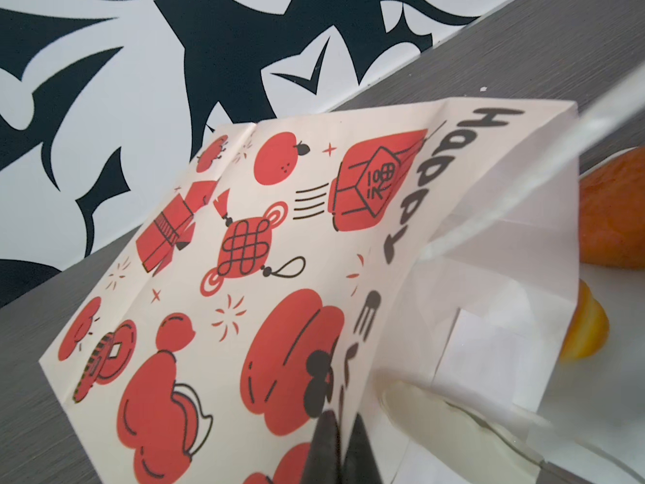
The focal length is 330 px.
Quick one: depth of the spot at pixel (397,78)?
0.423 m or so.
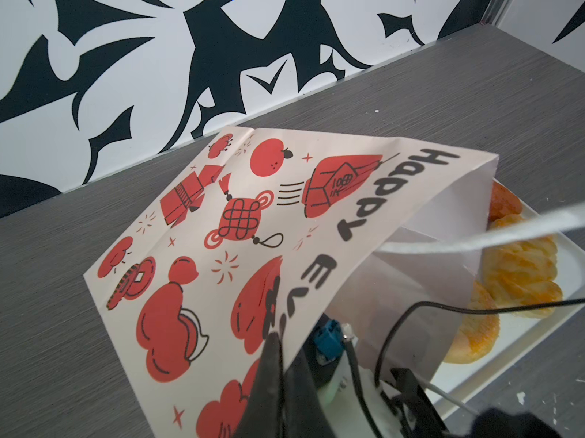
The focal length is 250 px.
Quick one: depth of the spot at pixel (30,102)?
0.327 m or so.
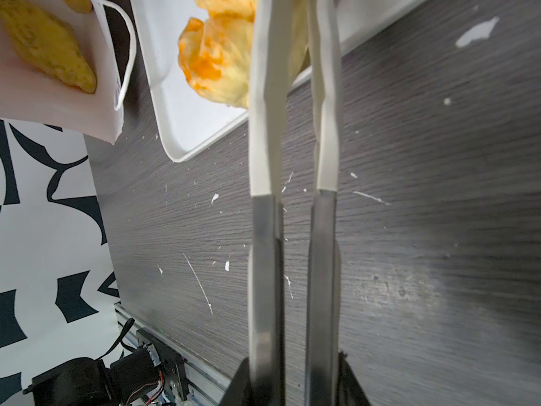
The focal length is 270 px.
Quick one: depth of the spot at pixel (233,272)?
0.252 m or so.
